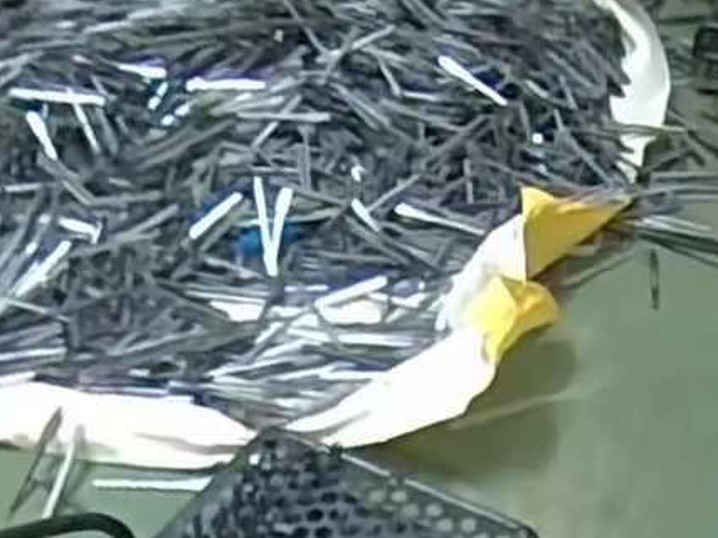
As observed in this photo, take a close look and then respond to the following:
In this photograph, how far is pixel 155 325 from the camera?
689mm

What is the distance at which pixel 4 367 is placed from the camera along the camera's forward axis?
2.225 ft

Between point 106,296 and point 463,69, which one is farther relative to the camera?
point 463,69

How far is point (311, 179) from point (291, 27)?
143 mm

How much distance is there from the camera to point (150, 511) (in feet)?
2.020

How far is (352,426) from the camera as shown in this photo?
601 millimetres

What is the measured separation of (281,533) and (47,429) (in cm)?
20.8

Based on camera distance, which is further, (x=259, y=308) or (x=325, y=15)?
(x=325, y=15)

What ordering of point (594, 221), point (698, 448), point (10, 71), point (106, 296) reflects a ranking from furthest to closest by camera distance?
1. point (10, 71)
2. point (594, 221)
3. point (106, 296)
4. point (698, 448)

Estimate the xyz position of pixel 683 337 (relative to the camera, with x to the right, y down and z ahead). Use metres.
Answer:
(0.211, 0.044, 0.714)

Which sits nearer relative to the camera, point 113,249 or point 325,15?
point 113,249

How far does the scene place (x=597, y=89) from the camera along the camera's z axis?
3.174 feet

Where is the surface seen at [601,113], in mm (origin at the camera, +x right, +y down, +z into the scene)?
(201, -129, 911)

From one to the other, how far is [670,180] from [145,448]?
45.9 centimetres

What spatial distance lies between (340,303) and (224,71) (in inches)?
9.99

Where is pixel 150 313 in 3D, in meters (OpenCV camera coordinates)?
(-0.124, 0.027, 0.698)

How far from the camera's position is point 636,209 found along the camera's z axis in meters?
0.819

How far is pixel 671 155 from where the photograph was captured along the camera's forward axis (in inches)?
35.29

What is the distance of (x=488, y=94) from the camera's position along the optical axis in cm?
87.3

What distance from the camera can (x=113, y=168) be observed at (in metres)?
0.788

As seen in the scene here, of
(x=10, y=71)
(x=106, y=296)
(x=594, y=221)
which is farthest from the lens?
(x=10, y=71)

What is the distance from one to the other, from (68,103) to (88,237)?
0.118 metres

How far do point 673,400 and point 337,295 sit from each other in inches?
8.55
